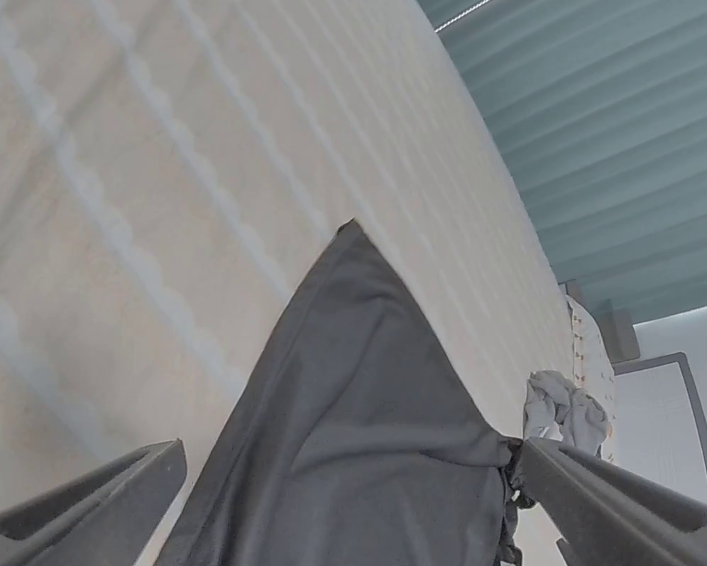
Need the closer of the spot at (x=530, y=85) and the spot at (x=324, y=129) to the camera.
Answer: the spot at (x=324, y=129)
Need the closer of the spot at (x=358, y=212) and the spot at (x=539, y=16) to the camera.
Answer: the spot at (x=358, y=212)
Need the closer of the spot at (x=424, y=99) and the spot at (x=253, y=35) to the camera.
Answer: the spot at (x=253, y=35)
